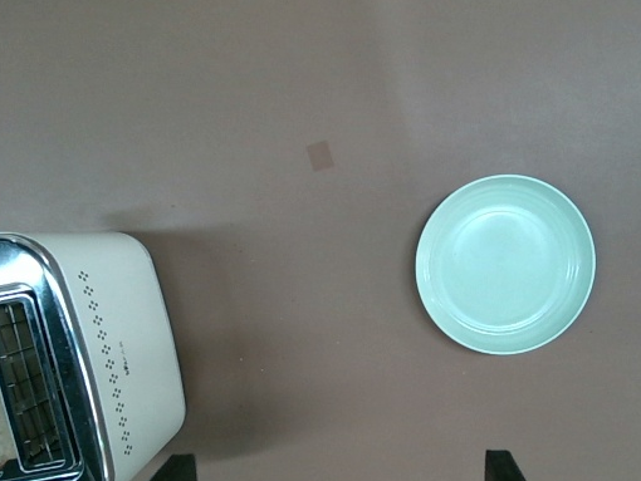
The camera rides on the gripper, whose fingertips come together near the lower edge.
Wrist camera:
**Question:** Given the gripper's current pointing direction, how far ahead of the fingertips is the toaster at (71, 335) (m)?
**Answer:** Approx. 0.219 m.

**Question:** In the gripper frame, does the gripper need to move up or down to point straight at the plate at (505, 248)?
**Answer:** Move up.

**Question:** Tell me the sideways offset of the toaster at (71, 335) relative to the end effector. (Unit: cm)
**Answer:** Roughly 23.1 cm left for the toaster at (71, 335).

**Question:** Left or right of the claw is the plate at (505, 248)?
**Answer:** Right, judging by the image.

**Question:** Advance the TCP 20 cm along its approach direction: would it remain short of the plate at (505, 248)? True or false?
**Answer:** True

